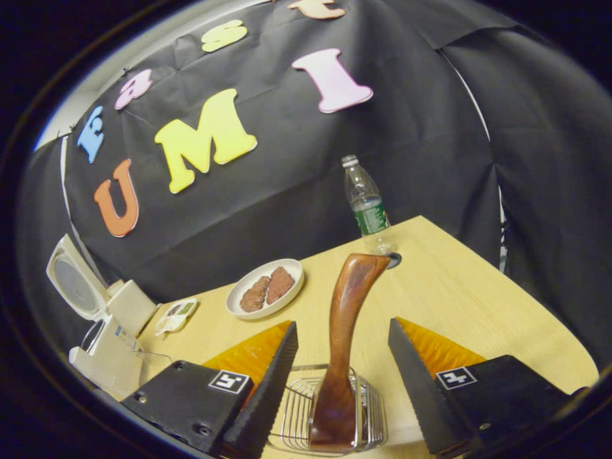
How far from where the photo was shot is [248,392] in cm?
6.2

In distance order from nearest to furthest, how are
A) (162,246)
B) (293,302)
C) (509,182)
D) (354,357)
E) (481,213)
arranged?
1. (354,357)
2. (293,302)
3. (509,182)
4. (481,213)
5. (162,246)

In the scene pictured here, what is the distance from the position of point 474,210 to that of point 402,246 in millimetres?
450

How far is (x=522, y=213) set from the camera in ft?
1.51

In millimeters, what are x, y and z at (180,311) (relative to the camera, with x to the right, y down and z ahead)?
(-385, 265, 522)

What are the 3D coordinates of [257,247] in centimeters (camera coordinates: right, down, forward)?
(-15.4, 6.4, 67.5)

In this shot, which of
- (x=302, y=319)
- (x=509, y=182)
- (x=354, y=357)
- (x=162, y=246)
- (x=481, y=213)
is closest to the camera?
(x=354, y=357)

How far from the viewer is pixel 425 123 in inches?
20.21

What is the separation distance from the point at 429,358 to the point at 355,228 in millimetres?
584

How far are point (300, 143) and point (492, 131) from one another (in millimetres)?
636

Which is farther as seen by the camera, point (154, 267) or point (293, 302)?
point (154, 267)

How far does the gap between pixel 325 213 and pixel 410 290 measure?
0.40m

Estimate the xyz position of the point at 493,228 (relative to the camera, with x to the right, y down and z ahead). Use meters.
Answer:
(0.716, -0.016, 0.604)

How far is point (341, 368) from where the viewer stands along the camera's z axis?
10.3cm

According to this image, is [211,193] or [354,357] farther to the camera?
[211,193]

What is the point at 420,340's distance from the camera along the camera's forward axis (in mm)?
95

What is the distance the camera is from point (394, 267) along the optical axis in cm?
35.0

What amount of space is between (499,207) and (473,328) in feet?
2.37

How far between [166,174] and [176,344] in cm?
59.5

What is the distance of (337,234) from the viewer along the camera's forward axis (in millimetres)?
655

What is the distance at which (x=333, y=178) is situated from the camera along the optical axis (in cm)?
60.1

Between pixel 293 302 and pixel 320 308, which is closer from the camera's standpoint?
pixel 320 308

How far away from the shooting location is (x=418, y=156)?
0.56 m
